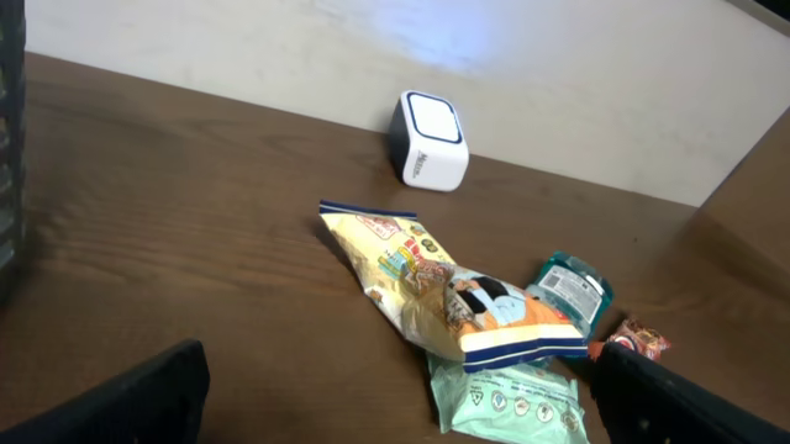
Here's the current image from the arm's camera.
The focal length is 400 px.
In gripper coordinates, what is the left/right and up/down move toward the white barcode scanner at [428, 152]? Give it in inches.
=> Right: 1.5 inches, down: 2.6 inches.
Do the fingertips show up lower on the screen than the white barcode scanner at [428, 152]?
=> Yes.
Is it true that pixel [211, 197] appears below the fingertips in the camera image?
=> No.
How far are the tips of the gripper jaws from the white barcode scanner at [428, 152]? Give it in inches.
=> 16.3 inches.
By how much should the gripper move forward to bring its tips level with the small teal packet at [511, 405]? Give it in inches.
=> 4.4 inches.
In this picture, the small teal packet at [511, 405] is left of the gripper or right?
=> Right.
